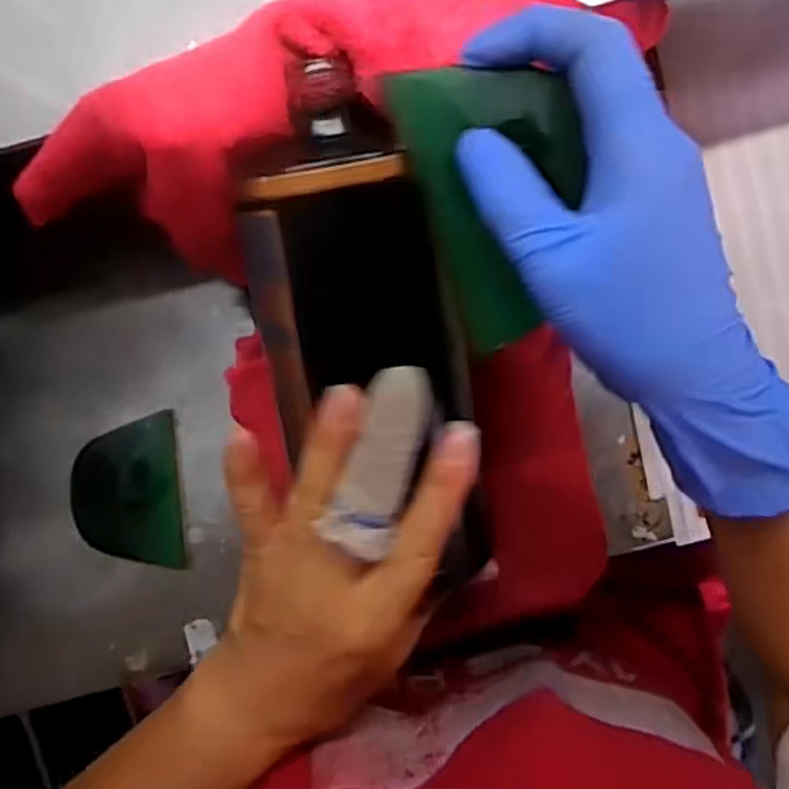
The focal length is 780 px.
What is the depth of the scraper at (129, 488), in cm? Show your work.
Endpoints: (165, 409), (166, 568)
True size ≈ 8.4 cm
Apparent size = √((166 - 165)² + (568 - 409)²) = 159 px
Distance = focal length × true size / apparent size = 780 × 8.4 / 159 = 41.2 cm
